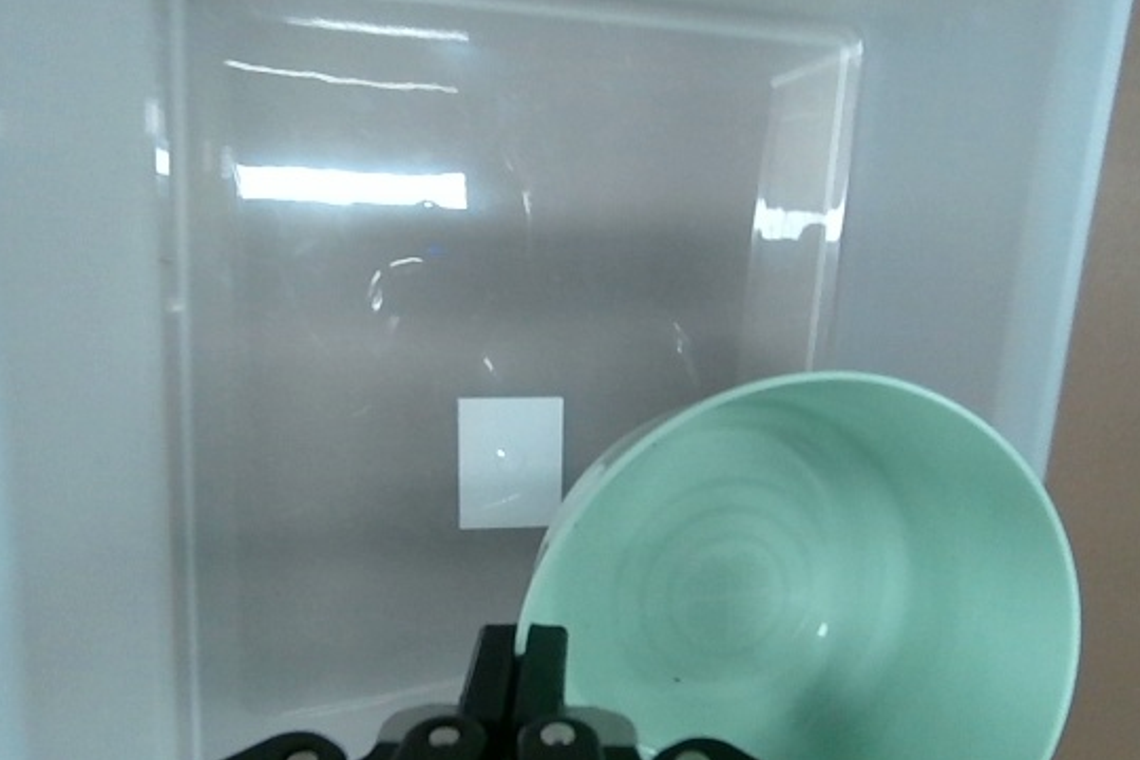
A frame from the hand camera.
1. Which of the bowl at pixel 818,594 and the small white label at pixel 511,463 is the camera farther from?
The small white label.
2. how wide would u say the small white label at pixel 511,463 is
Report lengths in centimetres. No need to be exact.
4 cm.
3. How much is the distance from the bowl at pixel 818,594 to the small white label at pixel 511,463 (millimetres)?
110 mm.
